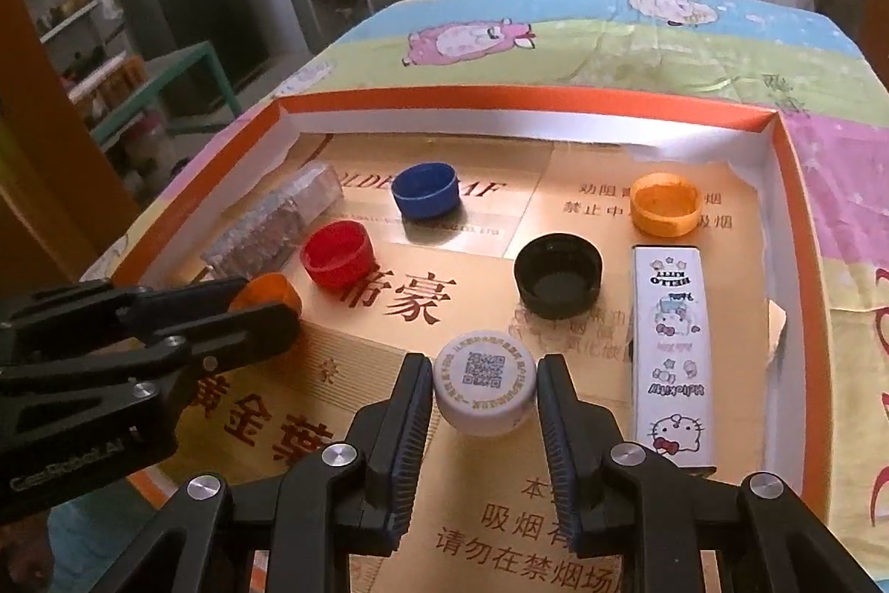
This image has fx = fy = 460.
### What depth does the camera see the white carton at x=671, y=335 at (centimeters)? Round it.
~13 centimeters

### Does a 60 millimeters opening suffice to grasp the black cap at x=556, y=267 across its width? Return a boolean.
true

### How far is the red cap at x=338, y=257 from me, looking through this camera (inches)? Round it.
~7 inches

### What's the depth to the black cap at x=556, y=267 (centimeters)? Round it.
~16 centimeters

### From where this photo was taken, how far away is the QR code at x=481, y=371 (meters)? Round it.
~0.12 meters

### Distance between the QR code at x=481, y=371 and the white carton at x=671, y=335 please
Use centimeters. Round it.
~6 centimeters

